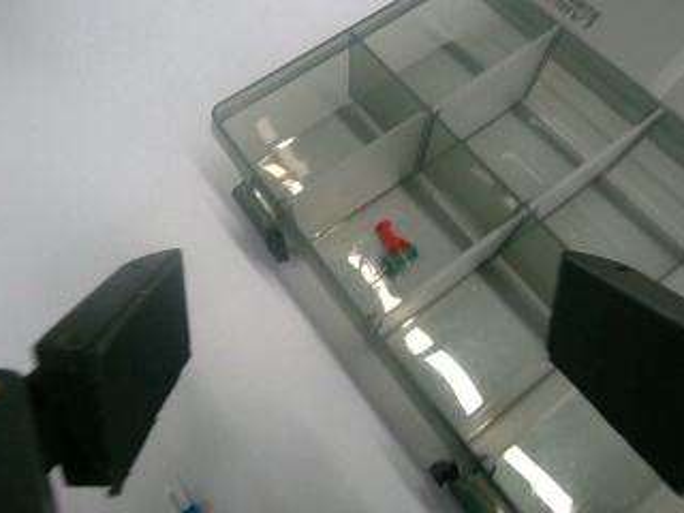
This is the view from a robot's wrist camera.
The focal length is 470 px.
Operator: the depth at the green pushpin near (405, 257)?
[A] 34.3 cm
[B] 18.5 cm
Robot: [B]
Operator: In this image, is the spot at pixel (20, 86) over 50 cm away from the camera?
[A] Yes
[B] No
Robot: [B]
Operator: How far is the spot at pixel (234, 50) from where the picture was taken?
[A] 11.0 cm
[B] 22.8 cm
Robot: [B]
